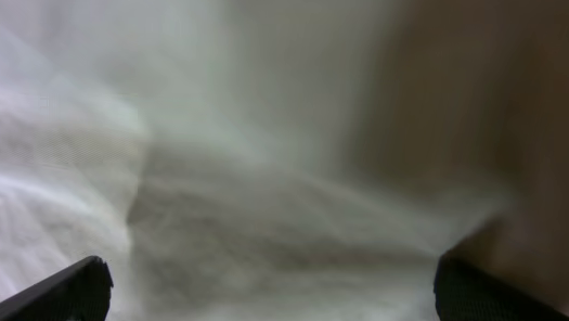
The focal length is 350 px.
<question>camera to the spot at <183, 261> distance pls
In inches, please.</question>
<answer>Roughly 5.3 inches.</answer>
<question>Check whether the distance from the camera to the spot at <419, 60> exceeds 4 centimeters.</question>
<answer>yes</answer>
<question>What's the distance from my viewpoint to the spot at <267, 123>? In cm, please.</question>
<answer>I'd say 9.2 centimeters.</answer>
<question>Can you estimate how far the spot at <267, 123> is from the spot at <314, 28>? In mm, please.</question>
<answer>approx 27 millimeters</answer>
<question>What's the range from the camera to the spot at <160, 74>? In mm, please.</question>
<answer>Maybe 93 millimeters.</answer>
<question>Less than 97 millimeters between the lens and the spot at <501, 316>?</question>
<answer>yes</answer>
